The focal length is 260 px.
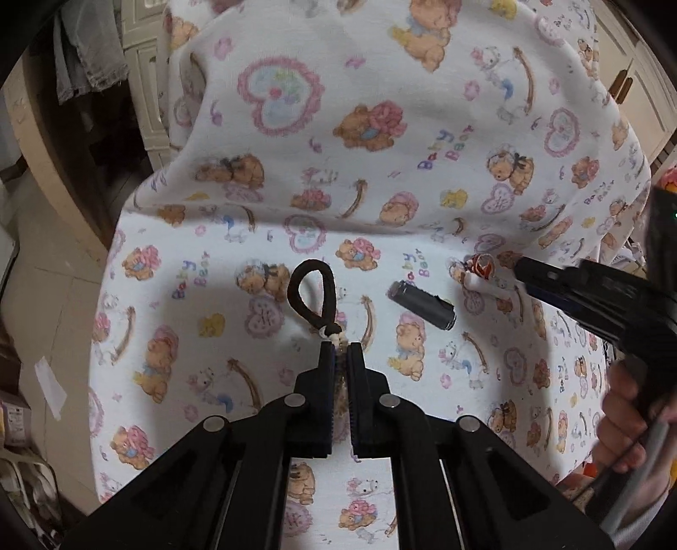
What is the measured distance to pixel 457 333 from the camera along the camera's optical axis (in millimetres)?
183

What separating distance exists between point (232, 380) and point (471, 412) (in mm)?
166

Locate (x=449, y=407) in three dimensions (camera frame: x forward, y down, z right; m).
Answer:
(0.155, 0.088, 0.078)

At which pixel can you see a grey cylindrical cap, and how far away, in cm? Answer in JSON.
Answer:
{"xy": [420, 305], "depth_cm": 17.7}

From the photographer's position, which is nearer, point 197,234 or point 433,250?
point 197,234

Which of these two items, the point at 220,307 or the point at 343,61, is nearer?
the point at 343,61

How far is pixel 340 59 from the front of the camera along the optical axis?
0.073 m

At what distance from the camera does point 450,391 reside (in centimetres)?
16.0

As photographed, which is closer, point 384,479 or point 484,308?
point 384,479

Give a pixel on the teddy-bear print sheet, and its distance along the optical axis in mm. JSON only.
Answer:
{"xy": [203, 321], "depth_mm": 149}

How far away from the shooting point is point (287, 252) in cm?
18.4

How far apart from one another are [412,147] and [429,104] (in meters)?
0.027

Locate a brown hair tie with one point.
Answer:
[313, 291]

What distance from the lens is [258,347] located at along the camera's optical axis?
0.150m

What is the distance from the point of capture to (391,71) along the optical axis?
79mm

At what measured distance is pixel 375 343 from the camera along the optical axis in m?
0.167

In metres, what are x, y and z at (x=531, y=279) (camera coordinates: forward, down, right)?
(0.151, -0.002, 0.142)

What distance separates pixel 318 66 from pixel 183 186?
0.311 feet

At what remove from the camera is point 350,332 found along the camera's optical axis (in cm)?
16.7

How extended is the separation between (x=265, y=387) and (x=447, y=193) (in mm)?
164
